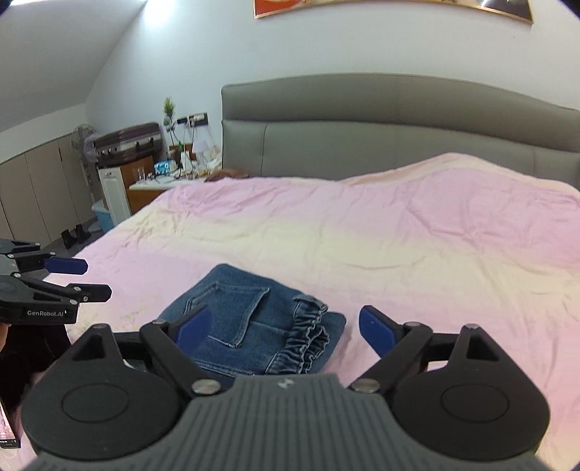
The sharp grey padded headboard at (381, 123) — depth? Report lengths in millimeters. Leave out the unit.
998

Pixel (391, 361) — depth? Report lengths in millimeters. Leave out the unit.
68

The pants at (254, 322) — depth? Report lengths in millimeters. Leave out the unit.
409

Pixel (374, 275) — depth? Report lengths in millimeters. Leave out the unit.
537

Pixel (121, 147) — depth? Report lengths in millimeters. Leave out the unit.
1492

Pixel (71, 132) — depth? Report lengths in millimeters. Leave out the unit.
1965

